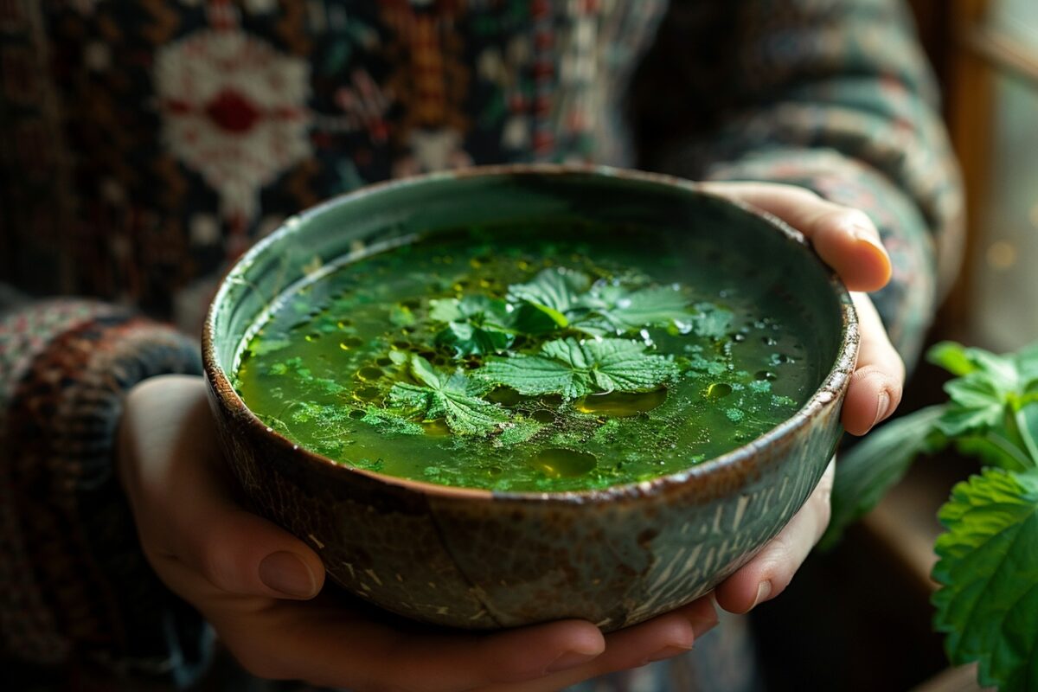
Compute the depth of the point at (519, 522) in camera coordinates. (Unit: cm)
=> about 35.9 centimeters
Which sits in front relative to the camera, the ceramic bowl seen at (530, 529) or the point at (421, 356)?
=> the ceramic bowl seen at (530, 529)
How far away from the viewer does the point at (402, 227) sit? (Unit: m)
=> about 0.514 meters
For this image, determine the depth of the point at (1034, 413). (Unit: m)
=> about 0.477 meters
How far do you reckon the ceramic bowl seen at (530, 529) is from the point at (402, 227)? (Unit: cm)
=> about 18.0 centimeters
